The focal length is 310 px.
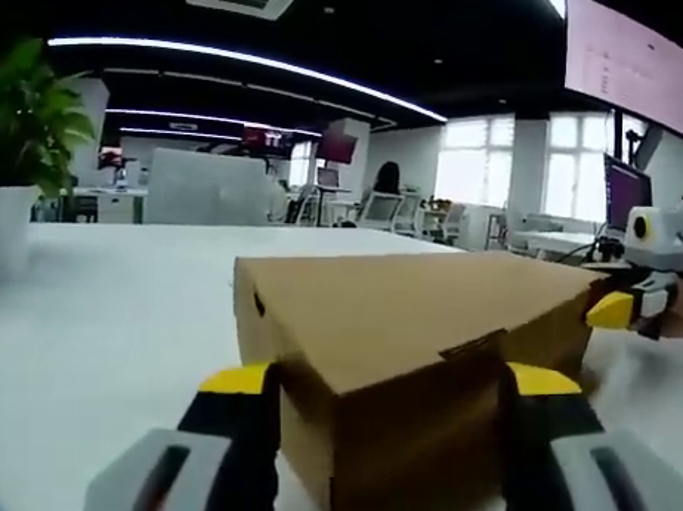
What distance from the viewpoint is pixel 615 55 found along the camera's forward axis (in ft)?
1.662

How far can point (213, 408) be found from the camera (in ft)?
0.267

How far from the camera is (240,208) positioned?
1.075 metres

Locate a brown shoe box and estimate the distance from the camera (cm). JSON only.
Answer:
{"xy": [407, 362], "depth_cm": 9.4}

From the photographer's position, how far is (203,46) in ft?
9.172

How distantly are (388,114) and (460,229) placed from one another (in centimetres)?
262.2

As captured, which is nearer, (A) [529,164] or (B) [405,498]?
(B) [405,498]

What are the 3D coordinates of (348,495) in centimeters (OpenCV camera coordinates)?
(-0.1, 9.1, 9.2)

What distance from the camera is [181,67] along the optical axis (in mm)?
3598

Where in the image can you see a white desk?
[82, 347]

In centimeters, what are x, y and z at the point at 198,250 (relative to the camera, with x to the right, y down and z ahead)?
(-30.4, -0.6, 61.3)

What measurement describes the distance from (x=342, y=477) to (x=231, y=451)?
0.045m

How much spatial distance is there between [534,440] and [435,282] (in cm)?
11.9

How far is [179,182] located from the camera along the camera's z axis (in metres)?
0.959

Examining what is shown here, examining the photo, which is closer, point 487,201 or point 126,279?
point 126,279

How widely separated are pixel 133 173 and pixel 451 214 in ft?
16.754

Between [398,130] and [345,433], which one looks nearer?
[345,433]

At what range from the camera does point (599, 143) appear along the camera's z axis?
10.529ft

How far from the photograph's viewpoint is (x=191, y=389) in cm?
19.5
